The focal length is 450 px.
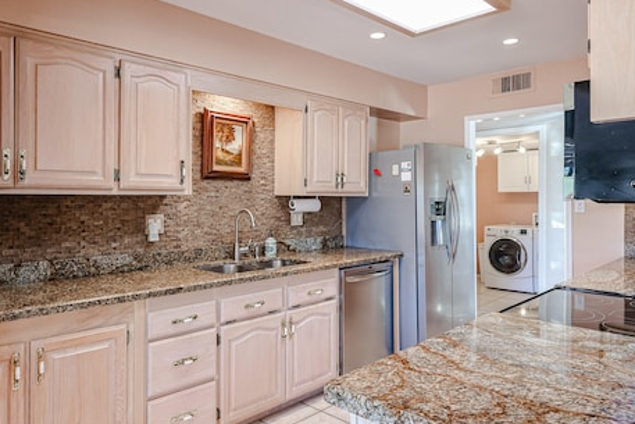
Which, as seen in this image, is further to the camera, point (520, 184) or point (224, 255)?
point (520, 184)

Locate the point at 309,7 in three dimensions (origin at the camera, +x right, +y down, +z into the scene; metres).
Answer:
(-0.05, -1.17, 2.55)

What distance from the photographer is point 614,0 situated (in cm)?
126

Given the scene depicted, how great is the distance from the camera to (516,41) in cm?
310

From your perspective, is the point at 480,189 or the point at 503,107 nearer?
the point at 503,107

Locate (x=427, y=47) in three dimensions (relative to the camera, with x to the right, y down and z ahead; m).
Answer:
(0.80, -1.19, 3.23)

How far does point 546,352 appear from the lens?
4.09 feet

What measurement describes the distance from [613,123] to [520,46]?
86.3 inches

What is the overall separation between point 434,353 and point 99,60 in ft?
6.91

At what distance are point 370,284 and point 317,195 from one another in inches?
31.4

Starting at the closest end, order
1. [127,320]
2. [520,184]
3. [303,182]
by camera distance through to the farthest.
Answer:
1. [127,320]
2. [303,182]
3. [520,184]

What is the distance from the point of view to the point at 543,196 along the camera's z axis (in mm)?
5656

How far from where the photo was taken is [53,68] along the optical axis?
84.0 inches

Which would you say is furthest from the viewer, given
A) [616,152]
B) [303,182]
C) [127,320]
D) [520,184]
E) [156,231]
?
[520,184]

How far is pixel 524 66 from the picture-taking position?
3.69m

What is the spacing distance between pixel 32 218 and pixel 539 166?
550 cm

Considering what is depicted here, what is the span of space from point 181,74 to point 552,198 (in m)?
4.79

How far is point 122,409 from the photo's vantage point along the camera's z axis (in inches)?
83.8

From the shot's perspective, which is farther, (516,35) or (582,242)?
(582,242)

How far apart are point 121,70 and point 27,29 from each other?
433mm

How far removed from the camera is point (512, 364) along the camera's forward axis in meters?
1.15

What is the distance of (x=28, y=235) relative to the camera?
7.69 ft

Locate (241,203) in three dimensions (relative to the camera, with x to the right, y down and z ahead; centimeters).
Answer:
(-56, -6, 334)
